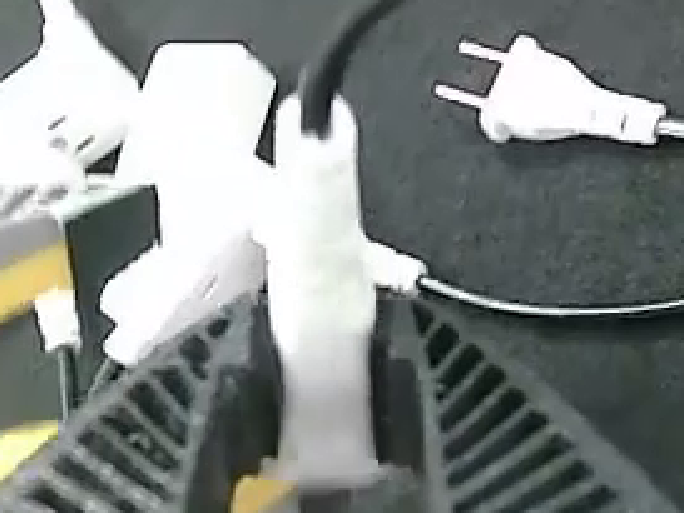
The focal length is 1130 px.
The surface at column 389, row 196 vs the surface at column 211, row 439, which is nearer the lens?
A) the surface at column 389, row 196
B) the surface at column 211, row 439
B
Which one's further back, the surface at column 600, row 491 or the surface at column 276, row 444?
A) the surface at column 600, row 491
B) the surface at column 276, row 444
B
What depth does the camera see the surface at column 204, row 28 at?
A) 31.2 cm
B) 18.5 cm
A
